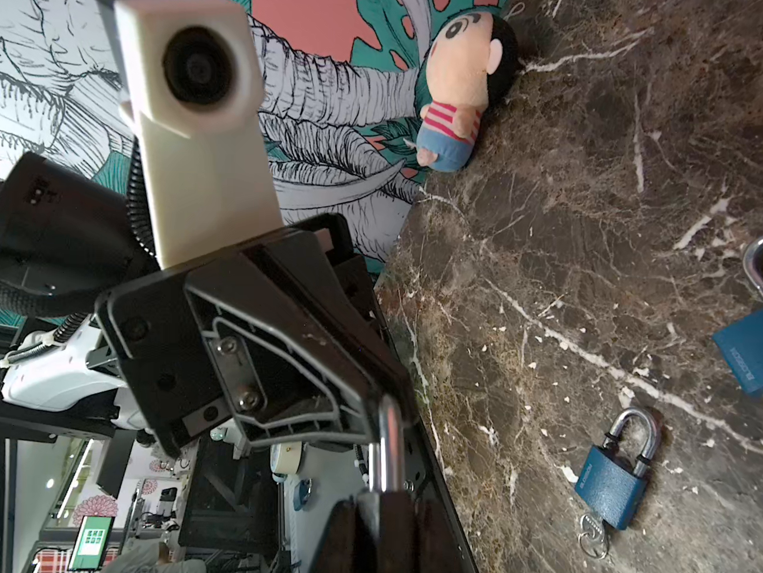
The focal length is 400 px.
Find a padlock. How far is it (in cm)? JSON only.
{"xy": [611, 483], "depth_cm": 26.0}
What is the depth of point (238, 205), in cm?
15.2
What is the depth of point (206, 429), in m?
0.157
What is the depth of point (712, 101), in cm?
27.1
